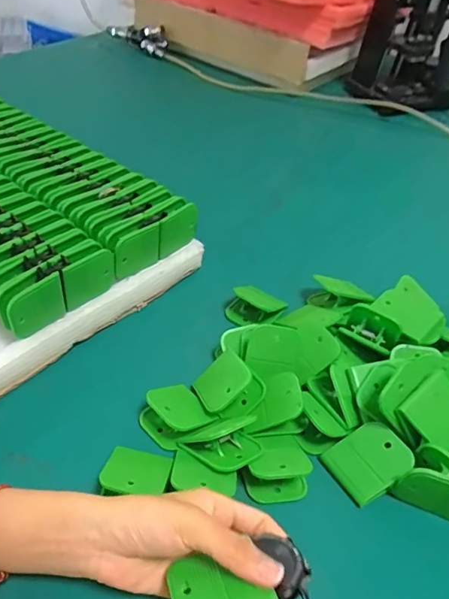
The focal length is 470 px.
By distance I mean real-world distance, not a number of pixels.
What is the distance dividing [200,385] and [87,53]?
88.0cm

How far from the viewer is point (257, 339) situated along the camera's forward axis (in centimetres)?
43.0

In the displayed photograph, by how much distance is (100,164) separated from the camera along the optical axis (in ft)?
1.781

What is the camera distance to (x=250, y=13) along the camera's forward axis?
0.932 metres

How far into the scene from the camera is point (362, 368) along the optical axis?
401mm

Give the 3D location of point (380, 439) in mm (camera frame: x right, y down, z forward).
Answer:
(117, 112, 371)

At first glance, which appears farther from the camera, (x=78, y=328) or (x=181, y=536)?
(x=78, y=328)

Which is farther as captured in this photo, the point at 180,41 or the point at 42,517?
the point at 180,41

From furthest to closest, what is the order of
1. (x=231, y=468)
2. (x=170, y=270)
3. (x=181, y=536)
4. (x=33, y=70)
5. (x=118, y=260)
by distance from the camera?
(x=33, y=70) > (x=170, y=270) > (x=118, y=260) > (x=231, y=468) > (x=181, y=536)

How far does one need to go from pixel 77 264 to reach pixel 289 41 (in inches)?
26.81

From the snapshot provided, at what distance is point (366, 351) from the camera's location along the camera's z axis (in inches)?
17.65

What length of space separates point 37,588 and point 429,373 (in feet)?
1.053

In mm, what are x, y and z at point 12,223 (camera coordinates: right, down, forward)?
(-203, -68, 440)

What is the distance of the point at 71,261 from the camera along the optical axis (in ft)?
1.337

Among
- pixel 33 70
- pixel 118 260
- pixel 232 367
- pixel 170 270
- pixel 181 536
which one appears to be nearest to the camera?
pixel 181 536

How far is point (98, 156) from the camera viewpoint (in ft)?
1.795

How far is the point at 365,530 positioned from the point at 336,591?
0.051m

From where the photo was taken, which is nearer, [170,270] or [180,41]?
[170,270]

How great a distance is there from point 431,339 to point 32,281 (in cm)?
35.4

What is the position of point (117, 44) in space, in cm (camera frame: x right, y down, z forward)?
(-23.0, -50.5, 104.2)

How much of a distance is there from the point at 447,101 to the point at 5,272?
83.1 cm

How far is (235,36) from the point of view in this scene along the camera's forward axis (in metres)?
0.962

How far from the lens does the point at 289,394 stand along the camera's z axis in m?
0.388
